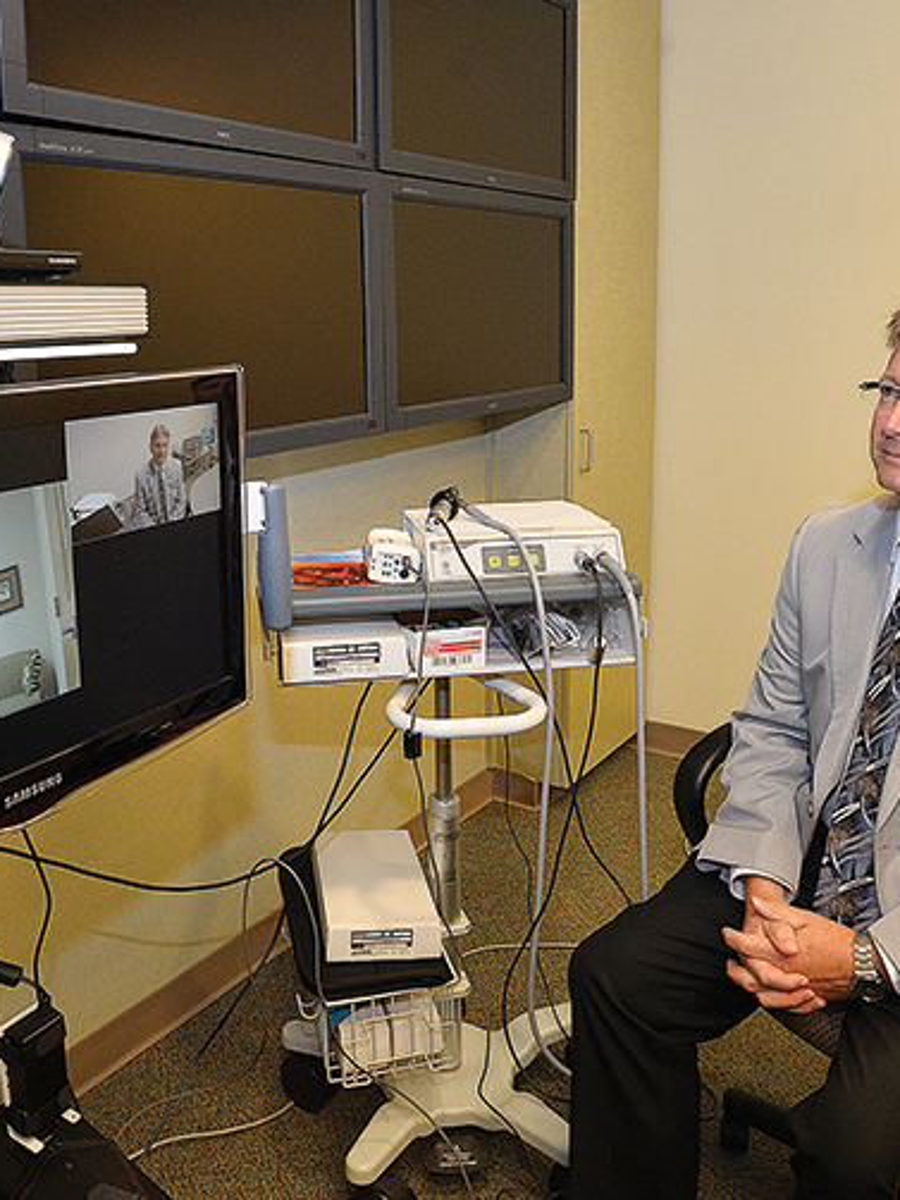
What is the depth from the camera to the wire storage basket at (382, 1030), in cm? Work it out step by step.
Opposite edges: (293, 1052), (462, 1015)
Actual size parallel to the image plane ≈ 26.4 cm
Apparent size = √((462 − 293)² + (1052 − 1015)²) = 173 px
Focal length ≈ 1190 px
Distance = focal length × actual size ÷ apparent size = 1190 × 26.4 ÷ 173 = 181.6 cm
